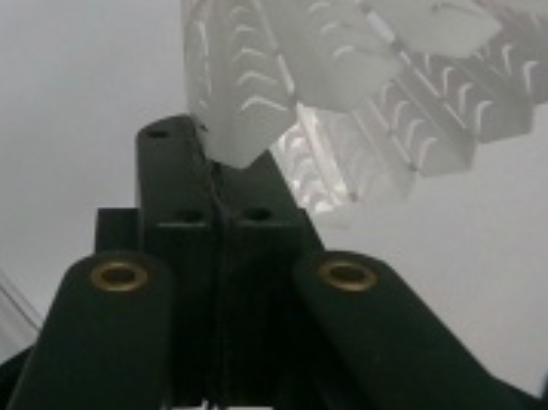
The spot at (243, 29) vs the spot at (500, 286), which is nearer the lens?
the spot at (243, 29)
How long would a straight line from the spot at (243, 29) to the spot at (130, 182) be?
13.5cm
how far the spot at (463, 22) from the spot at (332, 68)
1.9cm
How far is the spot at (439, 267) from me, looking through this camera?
25.7cm
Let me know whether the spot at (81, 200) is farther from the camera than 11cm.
yes
